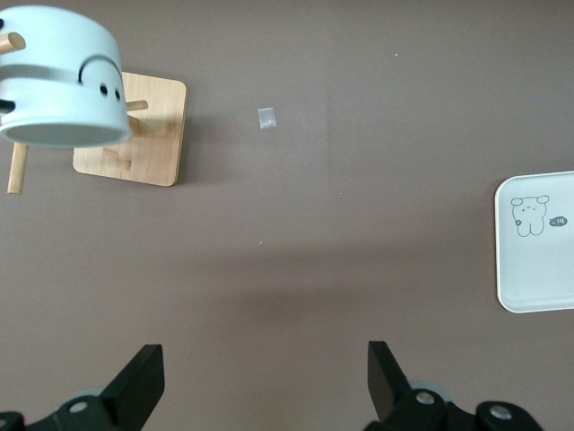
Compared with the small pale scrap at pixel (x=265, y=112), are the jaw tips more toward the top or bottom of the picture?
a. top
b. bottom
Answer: b.
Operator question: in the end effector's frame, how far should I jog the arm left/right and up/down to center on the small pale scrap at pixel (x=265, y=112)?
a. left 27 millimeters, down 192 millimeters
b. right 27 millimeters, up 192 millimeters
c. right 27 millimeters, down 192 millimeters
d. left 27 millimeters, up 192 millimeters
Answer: d.
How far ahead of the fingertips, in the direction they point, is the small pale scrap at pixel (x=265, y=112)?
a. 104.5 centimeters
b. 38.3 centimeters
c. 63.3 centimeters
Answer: b.
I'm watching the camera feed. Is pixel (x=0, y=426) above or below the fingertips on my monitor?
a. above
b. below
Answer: b.
